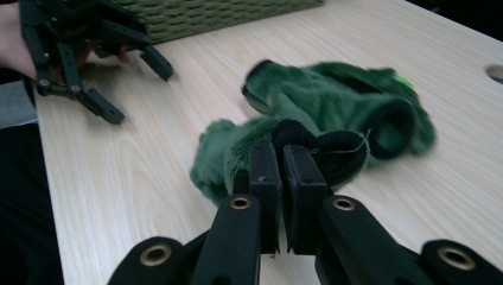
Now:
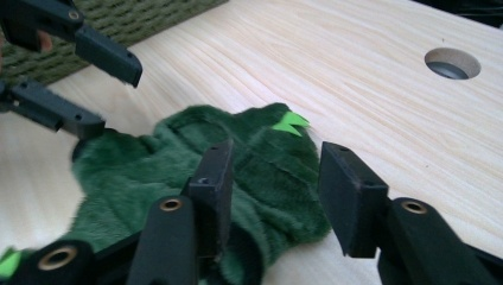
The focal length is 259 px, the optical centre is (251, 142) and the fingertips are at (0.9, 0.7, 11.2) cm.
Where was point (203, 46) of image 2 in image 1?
[306, 33]
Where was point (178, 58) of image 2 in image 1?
[288, 37]
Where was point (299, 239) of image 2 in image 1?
[414, 149]
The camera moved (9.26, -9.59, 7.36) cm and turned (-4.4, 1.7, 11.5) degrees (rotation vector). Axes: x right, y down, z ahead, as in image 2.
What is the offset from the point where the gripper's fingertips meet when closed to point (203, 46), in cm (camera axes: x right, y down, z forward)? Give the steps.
In image 1: (306, 33)
Lens distortion: small
With the camera's turn undone = (306, 33) rotated by (4.4, -1.7, -11.5) degrees = (274, 1)
Disparity in x = 274 - 203 = 71 px
Pixels from centre = 274 - 251 = 23 px
Depth = (focal length × move right - pixels from centre × move ahead) / disparity = (259 × 9.26 - 23 × 7.36) / 71 = (2398.34 - 169.28) / 71 = 2229.06 / 71 = 31.4 cm
Right of the camera = (x - centre x) × depth / focal length = (203 - 251) × 31.4 / 259 = -5.8 cm
Down from the camera = (y - centre y) × depth / focal length = (46 - 142) × 31.4 / 259 = -11.6 cm
Offset = (right, down, depth) - fingertips = (-5.8, -11.6, 31.4) - (0.9, 0.7, 11.2) = (-6.7, -12.3, 20.2) cm
Between the fingers? no
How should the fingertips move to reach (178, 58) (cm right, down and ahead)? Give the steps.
In image 1: (288, 37)
Lens distortion: small
With the camera's turn undone = (288, 37) rotated by (4.4, -1.7, -11.5) degrees = (257, 9)
Disparity in x = 257 - 178 = 79 px
Pixels from centre = 257 - 251 = 6 px
Depth = (focal length × move right - pixels from centre × move ahead) / disparity = (259 × 9.26 - 6 × 7.36) / 79 = (2398.34 - 44.16) / 79 = 2354.18 / 79 = 29.8 cm
Right of the camera = (x - centre x) × depth / focal length = (178 - 251) × 29.8 / 259 = -8.4 cm
Down from the camera = (y - centre y) × depth / focal length = (58 - 142) × 29.8 / 259 = -9.7 cm
Offset = (right, down, depth) - fingertips = (-8.4, -9.7, 29.8) - (0.9, 0.7, 11.2) = (-9.3, -10.4, 18.6) cm
Between the fingers? no
